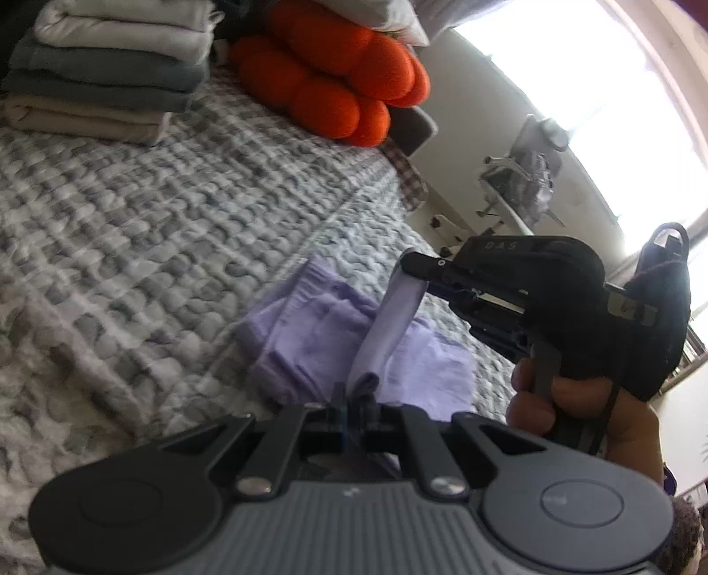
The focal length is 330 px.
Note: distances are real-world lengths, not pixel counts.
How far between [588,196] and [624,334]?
259.9cm

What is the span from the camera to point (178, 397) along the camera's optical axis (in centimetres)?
15.4

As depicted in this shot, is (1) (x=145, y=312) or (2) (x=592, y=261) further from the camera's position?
(1) (x=145, y=312)

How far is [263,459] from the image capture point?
69mm

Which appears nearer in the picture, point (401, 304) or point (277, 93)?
point (401, 304)

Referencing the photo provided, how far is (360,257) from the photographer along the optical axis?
0.347m

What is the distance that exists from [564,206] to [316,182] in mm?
2373

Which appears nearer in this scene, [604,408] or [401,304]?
[604,408]

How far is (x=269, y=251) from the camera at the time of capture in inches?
11.31

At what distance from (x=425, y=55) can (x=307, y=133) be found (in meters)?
1.939

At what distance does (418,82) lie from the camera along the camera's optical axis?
53.8cm

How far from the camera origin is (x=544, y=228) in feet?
7.052

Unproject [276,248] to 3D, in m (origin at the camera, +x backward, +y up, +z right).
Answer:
(-0.296, 0.059, -0.068)

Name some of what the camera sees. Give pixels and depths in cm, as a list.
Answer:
- lilac garment [318, 327]: 22.7 cm

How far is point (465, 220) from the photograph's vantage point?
2332mm

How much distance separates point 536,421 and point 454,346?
0.205m

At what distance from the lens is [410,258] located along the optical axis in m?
0.235

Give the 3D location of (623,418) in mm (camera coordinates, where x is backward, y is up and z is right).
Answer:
(-108, -49, 126)
